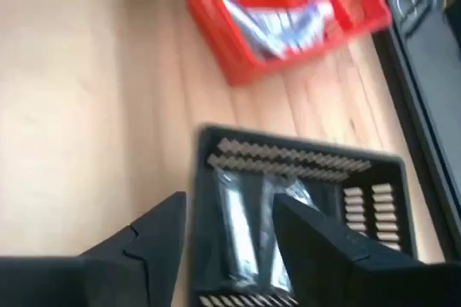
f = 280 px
Query: Which way should someone move the red basket at (362, 15) so it appears centred left-to-right in the photo, with the camera unchanged?
Result: left
Query: Is your hand currently to the left of the black basket at (353, 178)? (Y/N)
Result: Y.
Query: Tell me whether the black basket at (353, 178) needs to go down or up in the image to reach the red basket at (362, 15).
Result: up
